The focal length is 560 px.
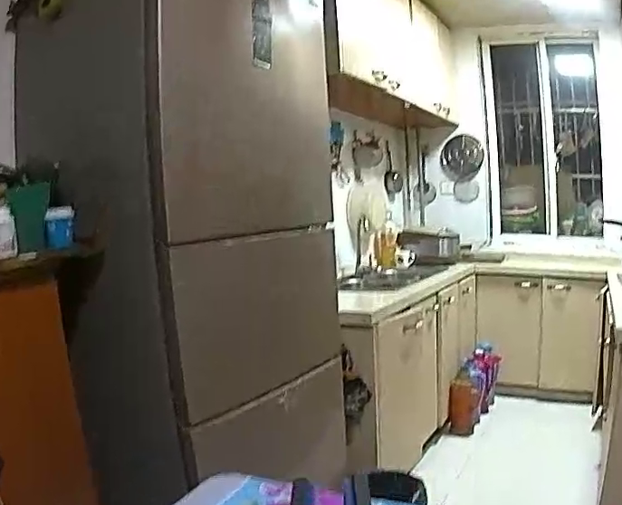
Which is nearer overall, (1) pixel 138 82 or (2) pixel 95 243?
(1) pixel 138 82

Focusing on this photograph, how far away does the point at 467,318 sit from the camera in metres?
2.934

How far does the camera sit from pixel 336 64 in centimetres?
203.0

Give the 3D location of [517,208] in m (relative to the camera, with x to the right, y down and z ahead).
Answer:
(1.346, -0.326, 3.497)

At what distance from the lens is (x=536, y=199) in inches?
135.39

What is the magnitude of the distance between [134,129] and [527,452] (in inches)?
87.70

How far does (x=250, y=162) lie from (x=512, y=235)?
9.067 feet

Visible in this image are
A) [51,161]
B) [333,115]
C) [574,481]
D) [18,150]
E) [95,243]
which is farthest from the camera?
[333,115]

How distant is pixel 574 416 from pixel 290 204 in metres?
2.284

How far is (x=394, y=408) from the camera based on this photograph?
6.597 ft

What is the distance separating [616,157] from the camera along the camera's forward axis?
310.5 centimetres

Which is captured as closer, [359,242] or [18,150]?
[18,150]

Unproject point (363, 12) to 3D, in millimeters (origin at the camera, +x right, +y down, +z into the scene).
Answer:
(210, -1035, 2210)

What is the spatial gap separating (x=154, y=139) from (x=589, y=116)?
122.75 inches

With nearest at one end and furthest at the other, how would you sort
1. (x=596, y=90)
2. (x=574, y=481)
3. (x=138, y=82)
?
(x=138, y=82)
(x=574, y=481)
(x=596, y=90)

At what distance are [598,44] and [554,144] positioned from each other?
0.754 m

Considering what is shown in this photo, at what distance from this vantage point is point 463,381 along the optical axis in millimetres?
2682

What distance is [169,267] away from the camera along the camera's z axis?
3.222 ft

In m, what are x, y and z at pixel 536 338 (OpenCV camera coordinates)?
(1.283, 0.458, 2.958)

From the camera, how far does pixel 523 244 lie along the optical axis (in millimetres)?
3430

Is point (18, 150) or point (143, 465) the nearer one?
point (143, 465)

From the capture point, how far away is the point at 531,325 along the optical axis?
2966mm

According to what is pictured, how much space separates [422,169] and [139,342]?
286.9cm
